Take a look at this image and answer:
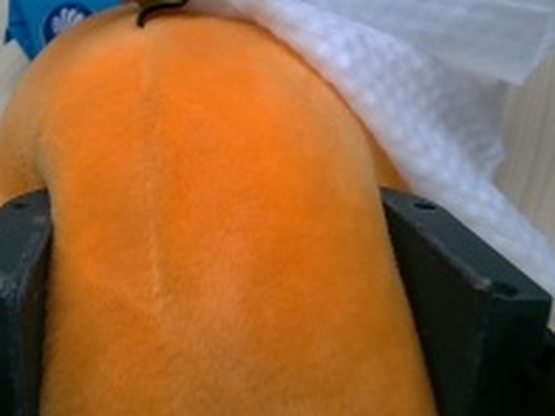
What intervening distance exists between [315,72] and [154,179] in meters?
0.050

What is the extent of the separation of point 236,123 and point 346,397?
0.036 meters

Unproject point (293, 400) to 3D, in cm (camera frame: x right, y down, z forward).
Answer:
(0.1, 2.0, 6.7)

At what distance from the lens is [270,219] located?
0.251ft

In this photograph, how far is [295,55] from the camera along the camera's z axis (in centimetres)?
11.6

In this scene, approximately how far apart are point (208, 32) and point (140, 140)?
2.3 centimetres

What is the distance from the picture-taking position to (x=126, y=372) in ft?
0.216

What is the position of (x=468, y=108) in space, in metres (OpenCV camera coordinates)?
(0.040, -0.021, 0.141)

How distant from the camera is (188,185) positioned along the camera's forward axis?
0.250 ft

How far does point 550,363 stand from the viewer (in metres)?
0.074

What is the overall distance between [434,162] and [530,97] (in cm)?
17.0

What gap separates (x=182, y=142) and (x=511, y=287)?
42 mm

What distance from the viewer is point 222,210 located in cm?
7.5

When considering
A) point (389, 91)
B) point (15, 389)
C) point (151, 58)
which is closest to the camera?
point (15, 389)

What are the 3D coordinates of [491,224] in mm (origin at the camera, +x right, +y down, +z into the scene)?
(36, 3, 115)

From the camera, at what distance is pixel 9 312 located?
6.2 centimetres

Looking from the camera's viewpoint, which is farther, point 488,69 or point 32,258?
point 488,69

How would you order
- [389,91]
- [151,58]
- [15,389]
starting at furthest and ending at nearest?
[389,91] → [151,58] → [15,389]

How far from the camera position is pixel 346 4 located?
0.135 metres

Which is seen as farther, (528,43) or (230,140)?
(528,43)

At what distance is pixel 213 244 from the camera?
0.073 m

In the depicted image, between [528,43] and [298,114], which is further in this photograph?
[528,43]

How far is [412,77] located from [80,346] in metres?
0.089
